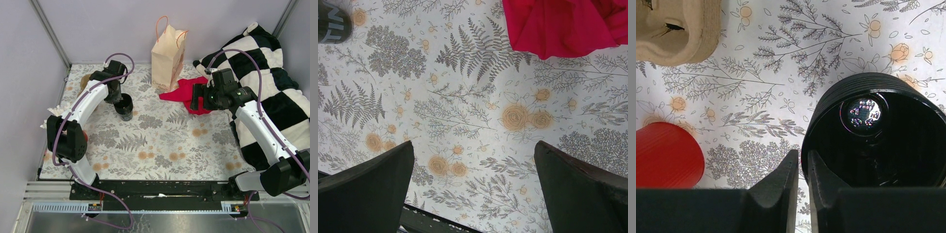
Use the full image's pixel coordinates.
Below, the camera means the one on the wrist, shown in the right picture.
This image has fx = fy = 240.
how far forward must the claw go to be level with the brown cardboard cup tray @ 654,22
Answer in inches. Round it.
6
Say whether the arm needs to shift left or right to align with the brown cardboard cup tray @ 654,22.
left
